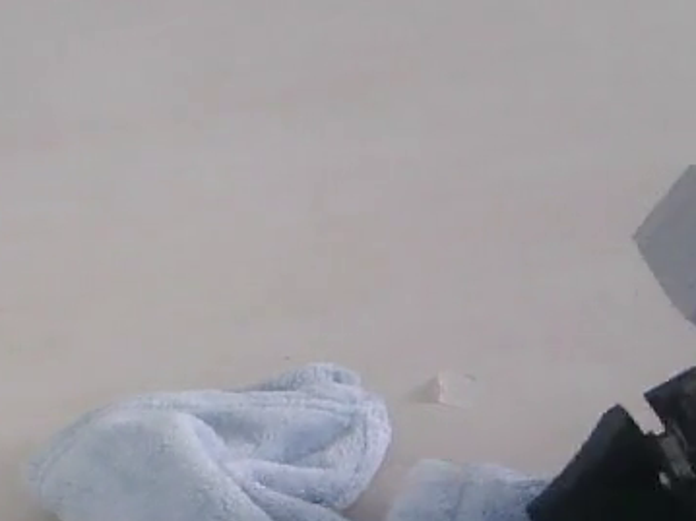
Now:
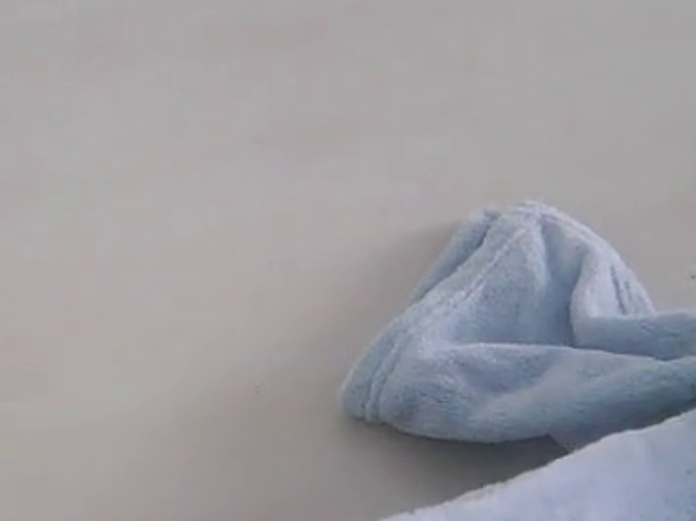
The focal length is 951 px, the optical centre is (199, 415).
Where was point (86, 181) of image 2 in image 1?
[106, 132]
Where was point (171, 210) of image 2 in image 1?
[195, 164]
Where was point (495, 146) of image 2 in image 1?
[537, 99]
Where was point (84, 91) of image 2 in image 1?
[105, 36]
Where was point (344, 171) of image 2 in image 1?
[376, 125]
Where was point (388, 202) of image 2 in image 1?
[423, 158]
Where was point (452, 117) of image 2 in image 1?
[492, 67]
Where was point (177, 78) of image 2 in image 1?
[202, 22]
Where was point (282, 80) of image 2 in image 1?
[313, 25]
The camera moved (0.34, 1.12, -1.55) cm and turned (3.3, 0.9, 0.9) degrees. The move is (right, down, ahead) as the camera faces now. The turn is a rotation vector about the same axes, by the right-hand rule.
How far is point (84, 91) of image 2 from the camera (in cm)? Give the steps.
Same point in image 1: (105, 36)
Lens distortion: small
Corrected for the turn = (105, 36) rotated by (-3.3, -0.9, -0.9) degrees = (87, 99)
Parallax in y = 99 - 91 = 8 px, too small to triangulate
Depth: about 61.1 cm
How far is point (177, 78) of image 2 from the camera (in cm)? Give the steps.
Same point in image 1: (202, 22)
Lens distortion: small
Corrected for the turn = (202, 22) rotated by (-3.3, -0.9, -0.9) degrees = (182, 85)
Parallax in y = 85 - 78 = 7 px, too small to triangulate
Depth: about 61.6 cm
